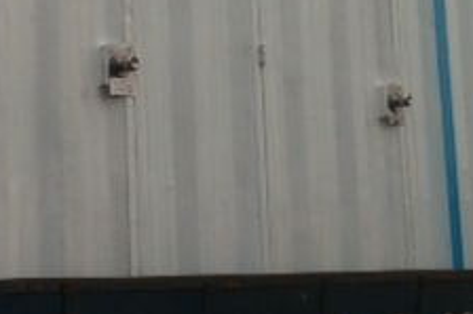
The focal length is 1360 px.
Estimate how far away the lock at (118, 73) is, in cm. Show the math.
Edge pixels: (120, 42), (120, 97)
True size ≈ 17.3 cm
Apparent size = 97 - 42 = 55 px
Depth = focal length · true size / apparent size = 1360 · 17.3 / 55 = 427.8 cm
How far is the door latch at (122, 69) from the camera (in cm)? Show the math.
Edge pixels: (120, 42), (120, 97)
True size ≈ 17.1 cm
Apparent size = 97 - 42 = 55 px
Depth = focal length · true size / apparent size = 1360 · 17.1 / 55 = 422.8 cm
